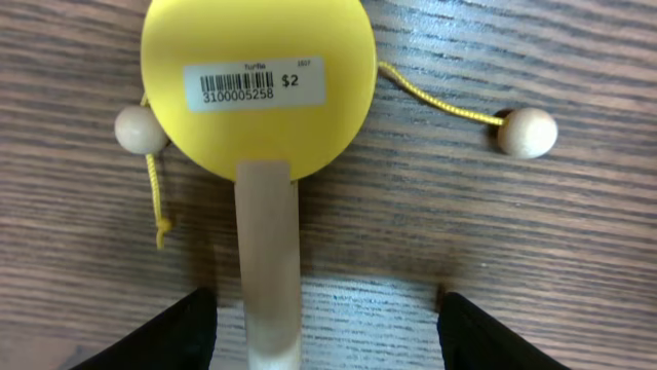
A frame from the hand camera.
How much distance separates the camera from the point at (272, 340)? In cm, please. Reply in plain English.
Close to 8.4 cm.

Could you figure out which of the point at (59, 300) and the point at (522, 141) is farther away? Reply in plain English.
The point at (59, 300) is the farther one.

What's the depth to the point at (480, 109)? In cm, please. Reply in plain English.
That's 8.2 cm.

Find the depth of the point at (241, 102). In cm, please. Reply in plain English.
Looks like 7.2 cm.

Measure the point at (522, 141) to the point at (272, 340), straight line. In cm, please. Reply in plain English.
approx 7.6 cm

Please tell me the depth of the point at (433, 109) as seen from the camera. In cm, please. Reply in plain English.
It's roughly 8.2 cm from the lens.

